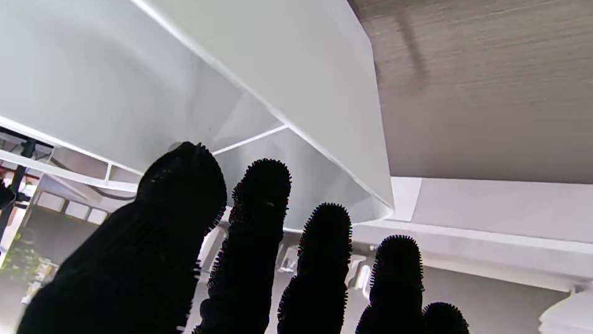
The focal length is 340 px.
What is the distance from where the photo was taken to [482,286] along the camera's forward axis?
31.5 centimetres

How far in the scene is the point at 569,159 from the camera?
0.282 m

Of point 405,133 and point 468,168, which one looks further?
point 468,168

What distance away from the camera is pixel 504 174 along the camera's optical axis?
1.111 feet

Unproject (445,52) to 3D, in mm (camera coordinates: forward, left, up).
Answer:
(202, -84, 65)

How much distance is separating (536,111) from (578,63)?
0.172 feet

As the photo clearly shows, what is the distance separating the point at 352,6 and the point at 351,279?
11.33 inches

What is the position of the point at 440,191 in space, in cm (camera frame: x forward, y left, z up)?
(38.7, -16.1, -2.8)

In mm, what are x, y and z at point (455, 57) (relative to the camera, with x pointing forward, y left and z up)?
(204, -91, 63)

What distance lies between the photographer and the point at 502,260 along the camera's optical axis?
31.9 cm

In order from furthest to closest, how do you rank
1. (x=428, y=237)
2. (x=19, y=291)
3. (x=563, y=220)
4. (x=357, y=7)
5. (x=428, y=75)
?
1. (x=19, y=291)
2. (x=428, y=237)
3. (x=563, y=220)
4. (x=428, y=75)
5. (x=357, y=7)

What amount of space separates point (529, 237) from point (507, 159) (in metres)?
0.078

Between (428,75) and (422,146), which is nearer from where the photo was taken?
(428,75)

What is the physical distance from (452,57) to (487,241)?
0.691 ft

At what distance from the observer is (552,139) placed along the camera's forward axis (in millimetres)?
260

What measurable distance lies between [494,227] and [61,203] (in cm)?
97.9

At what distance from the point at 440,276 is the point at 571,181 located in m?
0.146

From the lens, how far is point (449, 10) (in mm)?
175

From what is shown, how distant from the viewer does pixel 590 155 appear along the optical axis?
0.268 meters

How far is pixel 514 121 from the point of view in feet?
0.824

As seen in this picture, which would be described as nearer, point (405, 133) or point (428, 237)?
point (405, 133)

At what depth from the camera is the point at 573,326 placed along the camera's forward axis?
0.266 meters

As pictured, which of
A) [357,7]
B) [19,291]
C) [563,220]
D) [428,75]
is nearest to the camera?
[357,7]
